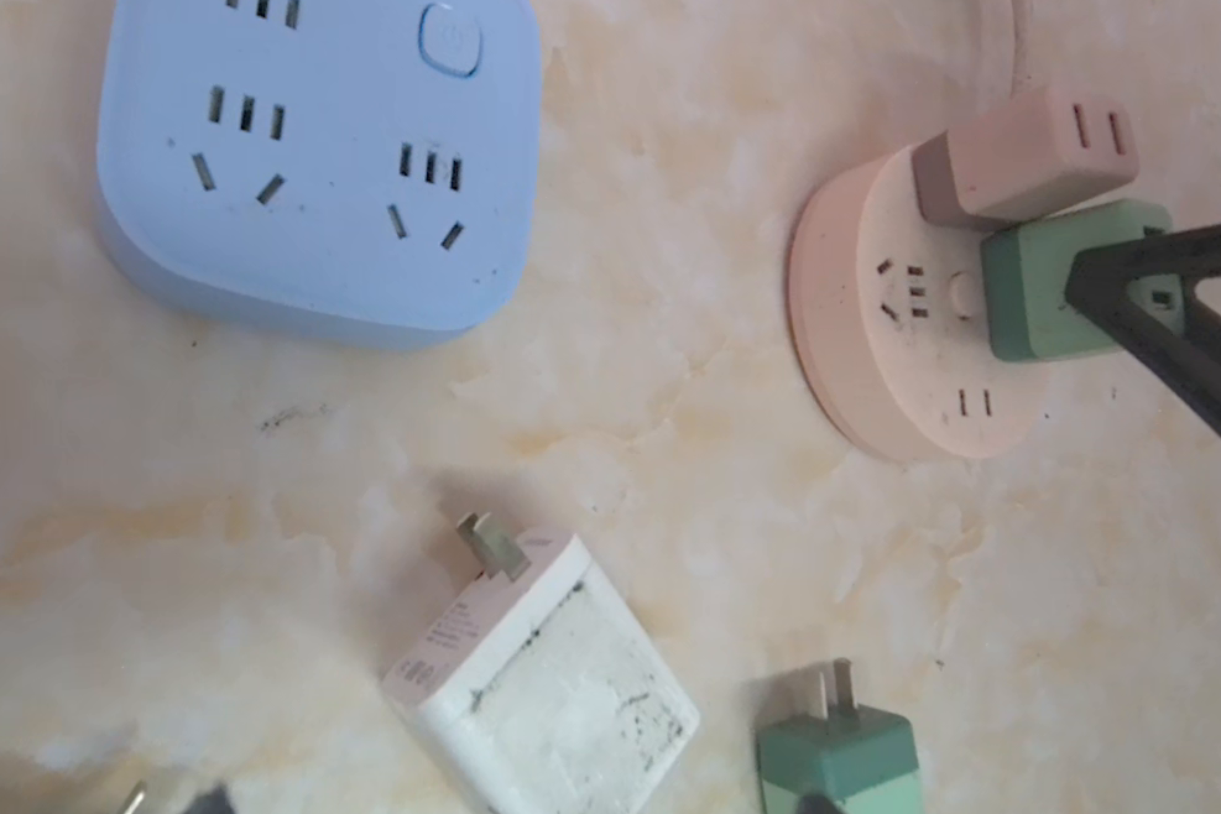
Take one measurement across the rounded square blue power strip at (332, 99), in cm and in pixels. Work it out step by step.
True size ≈ 9.6 cm
Edges: (106, 61), (537, 134)
Size in the image = √((537 - 106)² + (134 - 61)²) = 437 px
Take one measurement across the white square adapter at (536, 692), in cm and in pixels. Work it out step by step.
True size ≈ 5.4 cm
Edges: (441, 765), (635, 617)
Size in the image = √((635 - 441)² + (765 - 617)²) = 244 px
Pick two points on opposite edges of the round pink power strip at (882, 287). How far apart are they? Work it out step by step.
True size ≈ 9.4 cm
Edges: (827, 182), (970, 456)
Size in the image = √((970 - 827)² + (456 - 182)²) = 309 px
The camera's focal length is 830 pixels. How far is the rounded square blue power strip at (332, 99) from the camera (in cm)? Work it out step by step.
Depth = focal length · true size / size in the image = 830 · 9.6 / 437 = 18.2 cm
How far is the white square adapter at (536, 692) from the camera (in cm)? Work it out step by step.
Depth = focal length · true size / size in the image = 830 · 5.4 / 244 = 18.4 cm
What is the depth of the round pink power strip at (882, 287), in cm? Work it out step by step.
Depth = focal length · true size / size in the image = 830 · 9.4 / 309 = 25.2 cm
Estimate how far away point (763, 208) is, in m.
0.28
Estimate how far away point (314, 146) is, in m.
0.18
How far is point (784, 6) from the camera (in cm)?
29.8
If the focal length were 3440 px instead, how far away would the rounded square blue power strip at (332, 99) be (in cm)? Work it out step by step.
Depth = focal length · true size / size in the image = 3440 · 9.6 / 437 = 75.6 cm
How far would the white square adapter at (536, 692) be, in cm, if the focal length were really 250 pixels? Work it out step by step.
Depth = focal length · true size / size in the image = 250 · 5.4 / 244 = 5.5 cm
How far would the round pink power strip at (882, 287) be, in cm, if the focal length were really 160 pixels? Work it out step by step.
Depth = focal length · true size / size in the image = 160 · 9.4 / 309 = 4.9 cm
